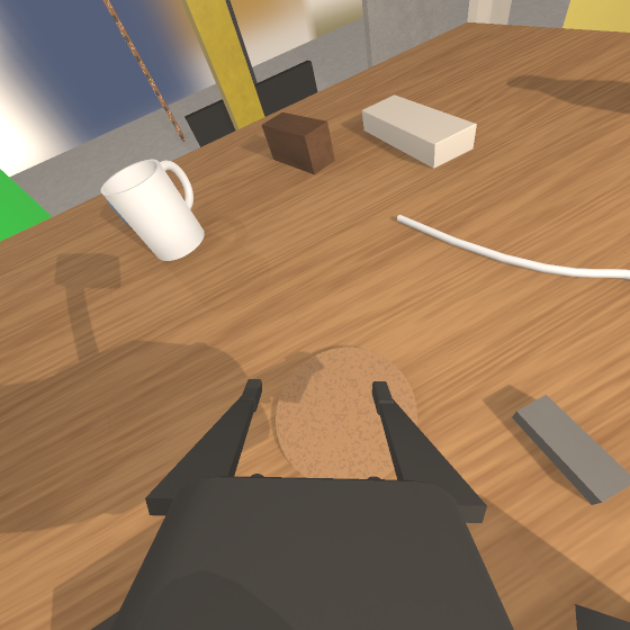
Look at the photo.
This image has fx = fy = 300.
Question: For this image, is the camera closer to the coaster near (340, 414) or not, when compared with the point at (530, 219)? Answer yes or no.
Answer: yes

Question: is the mug near (156, 207) more distant from the lens than the block near (573, 450)
Answer yes or no.
Answer: yes

Question: Does the point at (59, 312) lie beyond 20 centimeters of the camera? Answer yes or no.
Answer: yes

Question: Would you say the point at (500, 324) lies more than 42 centimeters from where the camera is? Answer yes or no.
Answer: no

Question: Estimate the distance from the camera to the point at (392, 101). (in cm) Round it.
Answer: 41

Question: Could you estimate how far the point at (566, 98) is from the camera? (in cm) Round it.
Answer: 36

Question: Is the separation between the point at (412, 389) and the camera under 40 centimeters? Answer yes or no.
Answer: yes

Question: Tell me the distance from the camera to the point at (387, 215). (in cm) Round it.
Answer: 31

